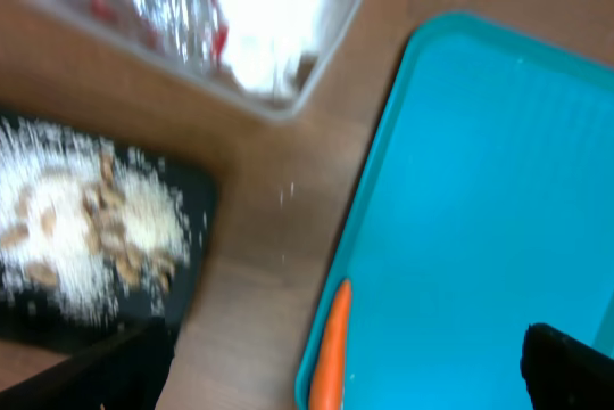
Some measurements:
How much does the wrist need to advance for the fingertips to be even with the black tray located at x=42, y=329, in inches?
7.1 in
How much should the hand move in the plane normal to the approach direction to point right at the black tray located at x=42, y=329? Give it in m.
Left by 0.282 m, down by 0.178 m
